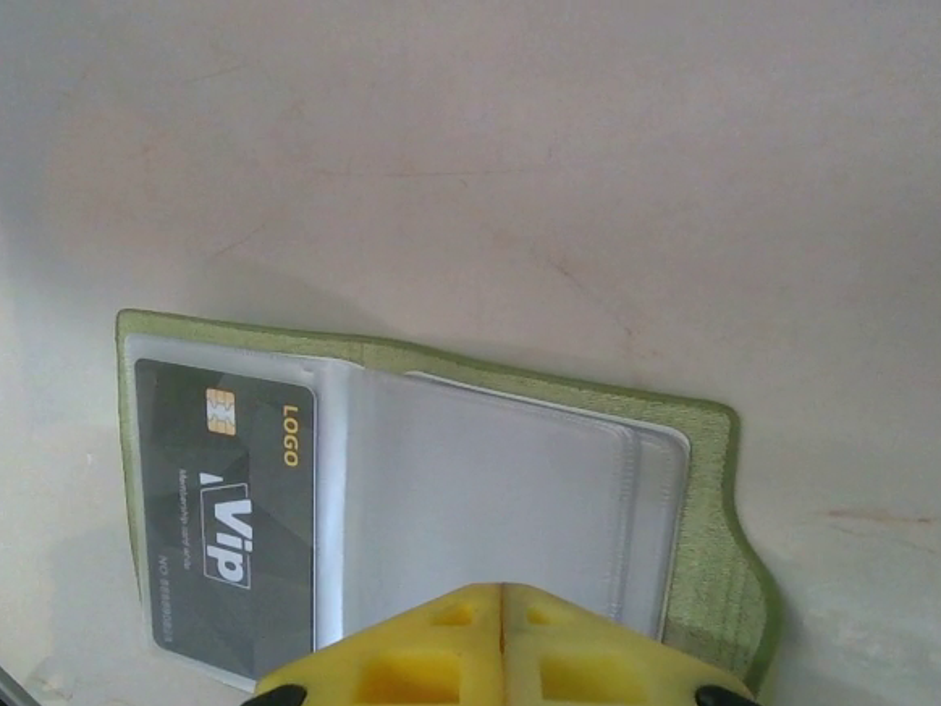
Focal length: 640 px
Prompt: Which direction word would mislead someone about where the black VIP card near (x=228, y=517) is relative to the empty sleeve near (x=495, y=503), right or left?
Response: Right.

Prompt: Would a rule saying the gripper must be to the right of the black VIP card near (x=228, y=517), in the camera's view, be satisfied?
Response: Yes.

